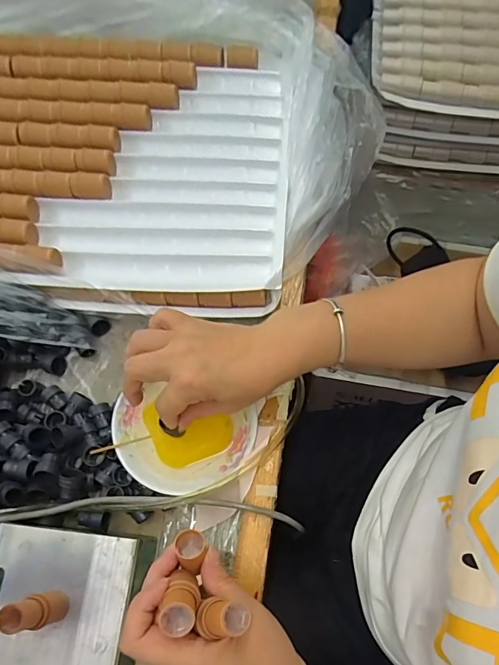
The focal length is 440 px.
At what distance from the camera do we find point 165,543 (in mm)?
388

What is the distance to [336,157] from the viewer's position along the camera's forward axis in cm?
49.9

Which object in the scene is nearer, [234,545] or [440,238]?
[234,545]

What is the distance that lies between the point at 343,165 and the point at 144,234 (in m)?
0.22

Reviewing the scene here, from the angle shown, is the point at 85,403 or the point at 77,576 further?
the point at 85,403

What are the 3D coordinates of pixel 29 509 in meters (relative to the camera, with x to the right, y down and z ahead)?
(-0.197, 0.164, 0.384)

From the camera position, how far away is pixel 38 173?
1.720 ft

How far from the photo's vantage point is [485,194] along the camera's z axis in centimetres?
79.7

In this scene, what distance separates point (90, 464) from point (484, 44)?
2.546 feet

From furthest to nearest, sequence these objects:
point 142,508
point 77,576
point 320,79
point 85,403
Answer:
point 320,79 > point 85,403 > point 142,508 > point 77,576

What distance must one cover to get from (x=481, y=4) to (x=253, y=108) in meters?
0.45

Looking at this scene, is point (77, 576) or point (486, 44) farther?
point (486, 44)

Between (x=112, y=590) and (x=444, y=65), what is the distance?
0.79m

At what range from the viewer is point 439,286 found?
37.6 cm

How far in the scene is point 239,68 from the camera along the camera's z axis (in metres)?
0.59

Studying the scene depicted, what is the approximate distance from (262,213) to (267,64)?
0.689 feet

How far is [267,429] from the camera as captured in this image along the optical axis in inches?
16.05

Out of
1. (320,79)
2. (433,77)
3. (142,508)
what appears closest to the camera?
(142,508)

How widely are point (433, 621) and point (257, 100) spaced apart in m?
0.55

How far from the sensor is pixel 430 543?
0.28 m

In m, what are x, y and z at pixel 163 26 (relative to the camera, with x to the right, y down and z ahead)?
(-0.090, -0.323, 0.607)

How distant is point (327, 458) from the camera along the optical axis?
478 mm

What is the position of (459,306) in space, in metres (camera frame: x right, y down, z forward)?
(0.179, -0.016, 0.374)
